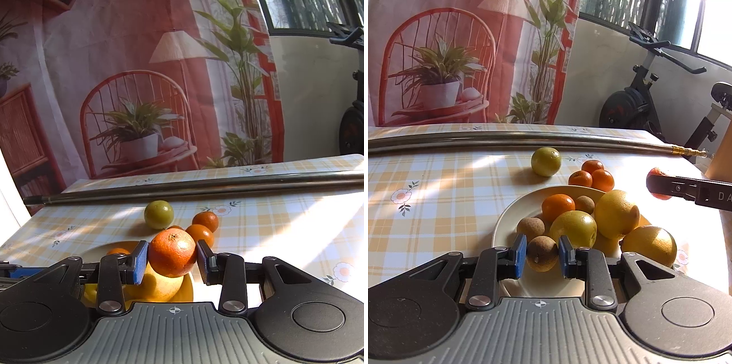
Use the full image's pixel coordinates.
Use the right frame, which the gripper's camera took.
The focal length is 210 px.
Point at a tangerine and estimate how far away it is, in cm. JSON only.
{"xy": [558, 206], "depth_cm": 22.7}
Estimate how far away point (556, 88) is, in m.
1.00
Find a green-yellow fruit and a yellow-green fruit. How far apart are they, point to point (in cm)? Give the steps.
Green-yellow fruit: pixel (546, 162), depth ≈ 30.8 cm
Yellow-green fruit: pixel (572, 228), depth ≈ 18.7 cm
Offset across the image ≈ 7.8 cm
Depth offset = 30.8 − 18.7 = 12.1 cm
Distance = √(offset across the image² + depth offset²) = √(7.8² + 12.1²) = 14.4 cm
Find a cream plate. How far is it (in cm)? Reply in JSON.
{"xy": [503, 221], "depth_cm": 20.6}
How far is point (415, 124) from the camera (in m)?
0.55
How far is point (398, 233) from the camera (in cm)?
19.2
